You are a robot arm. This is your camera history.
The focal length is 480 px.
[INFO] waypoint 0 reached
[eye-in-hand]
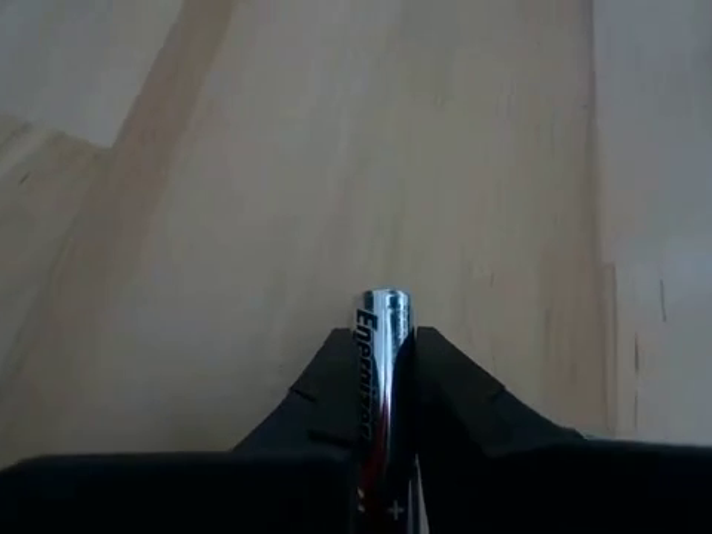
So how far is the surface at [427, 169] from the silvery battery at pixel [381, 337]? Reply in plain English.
About 6 centimetres, straight-line.
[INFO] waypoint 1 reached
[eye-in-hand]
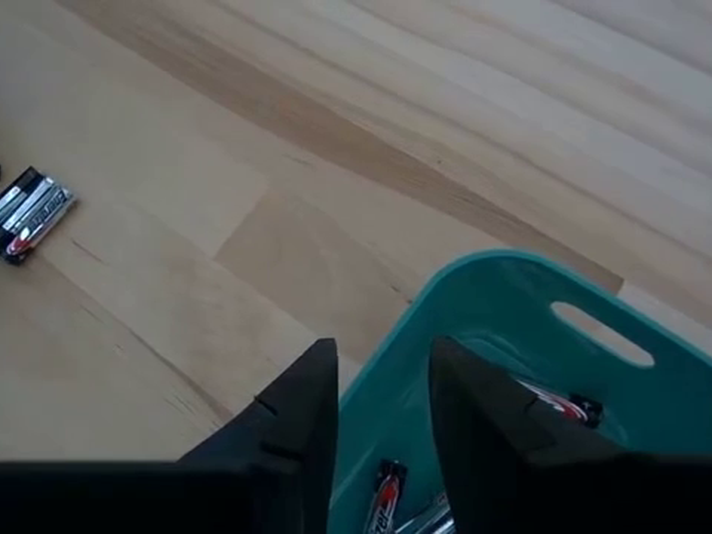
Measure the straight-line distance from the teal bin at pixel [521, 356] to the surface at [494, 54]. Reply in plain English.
Looks like 15 centimetres.
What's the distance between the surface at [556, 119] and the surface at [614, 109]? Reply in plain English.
Close to 3 centimetres.
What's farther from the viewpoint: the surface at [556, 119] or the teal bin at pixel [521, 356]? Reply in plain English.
The surface at [556, 119] is the more distant one.
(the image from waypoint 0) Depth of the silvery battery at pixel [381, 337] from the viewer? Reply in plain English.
About 9 centimetres from the camera.
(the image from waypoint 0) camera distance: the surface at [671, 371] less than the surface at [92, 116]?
no
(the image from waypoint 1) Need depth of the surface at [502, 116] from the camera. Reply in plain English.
Around 23 centimetres.
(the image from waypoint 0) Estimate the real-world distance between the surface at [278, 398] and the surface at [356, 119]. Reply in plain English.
Around 8 centimetres.
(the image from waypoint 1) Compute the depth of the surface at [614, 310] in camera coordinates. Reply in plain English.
14 centimetres or so.
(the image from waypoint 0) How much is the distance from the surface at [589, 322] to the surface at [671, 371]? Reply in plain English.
I get 3 centimetres.
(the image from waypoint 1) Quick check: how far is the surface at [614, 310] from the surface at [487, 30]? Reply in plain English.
17 centimetres or so.
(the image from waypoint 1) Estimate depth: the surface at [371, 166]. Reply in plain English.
23 centimetres.
